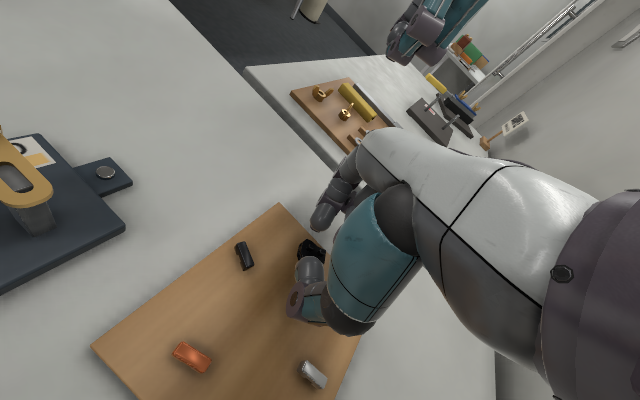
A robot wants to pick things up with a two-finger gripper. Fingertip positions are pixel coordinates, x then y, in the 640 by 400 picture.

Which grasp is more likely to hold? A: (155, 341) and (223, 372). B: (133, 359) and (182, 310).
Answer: A

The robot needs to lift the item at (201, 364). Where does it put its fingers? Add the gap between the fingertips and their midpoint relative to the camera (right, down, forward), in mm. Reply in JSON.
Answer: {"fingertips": [[168, 390], [208, 331]], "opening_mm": 30, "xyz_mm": [-71, 87, 135]}

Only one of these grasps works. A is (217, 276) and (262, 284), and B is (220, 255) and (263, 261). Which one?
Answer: B

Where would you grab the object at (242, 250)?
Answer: [[222, 264], [260, 251]]

